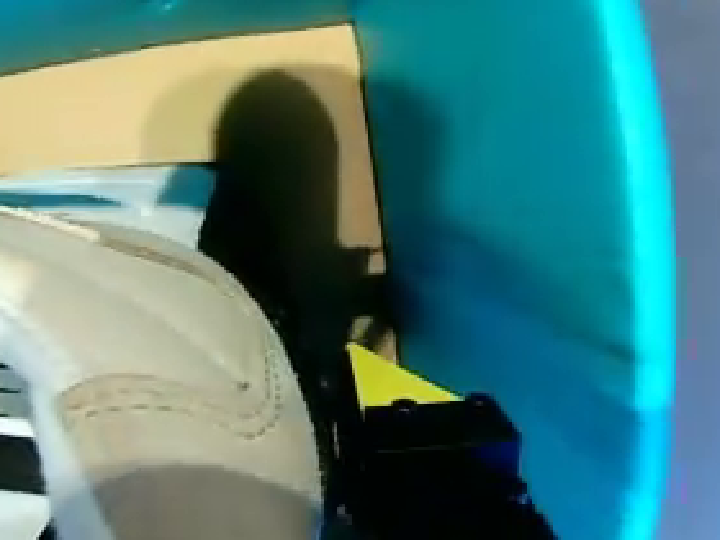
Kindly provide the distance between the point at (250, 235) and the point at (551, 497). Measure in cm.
I'd say 13.5 cm.

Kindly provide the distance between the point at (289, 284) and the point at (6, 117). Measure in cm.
I'd say 12.5 cm.

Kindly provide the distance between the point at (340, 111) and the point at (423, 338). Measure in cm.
I'd say 8.8 cm.

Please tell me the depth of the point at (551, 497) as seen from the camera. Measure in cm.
Looks like 11.7 cm.

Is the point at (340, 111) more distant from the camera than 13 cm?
yes

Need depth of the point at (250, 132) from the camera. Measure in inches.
The camera is 7.4 in from the point at (250, 132).

